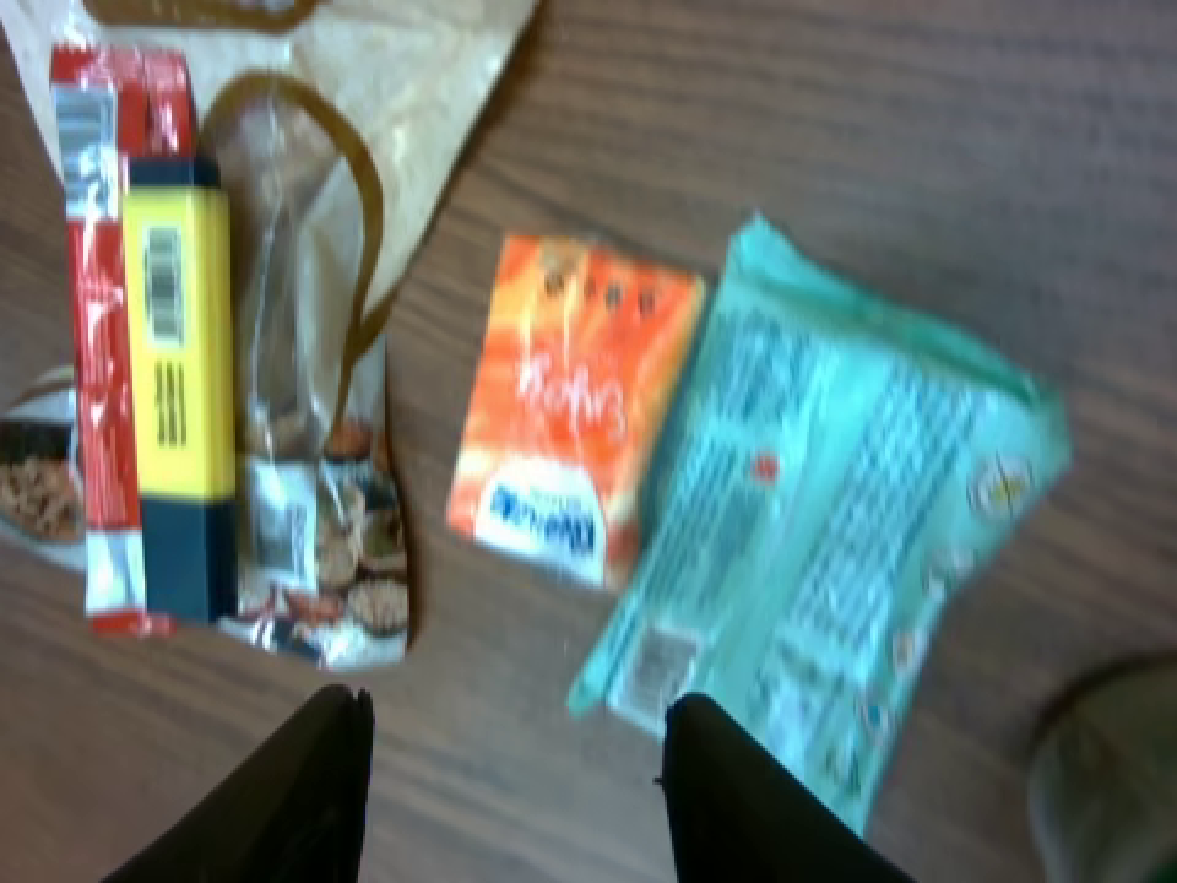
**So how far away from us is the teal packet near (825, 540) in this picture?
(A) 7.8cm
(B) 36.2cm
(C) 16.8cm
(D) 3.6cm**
C

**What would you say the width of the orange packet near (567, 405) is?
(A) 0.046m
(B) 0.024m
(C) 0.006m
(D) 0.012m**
A

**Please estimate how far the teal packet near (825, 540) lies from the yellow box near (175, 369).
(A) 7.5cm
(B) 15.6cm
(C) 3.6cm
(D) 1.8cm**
B

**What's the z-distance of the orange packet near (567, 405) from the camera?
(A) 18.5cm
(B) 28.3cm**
A

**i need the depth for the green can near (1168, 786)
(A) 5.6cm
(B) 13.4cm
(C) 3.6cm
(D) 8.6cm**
B

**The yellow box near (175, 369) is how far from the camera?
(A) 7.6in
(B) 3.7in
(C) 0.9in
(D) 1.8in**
A

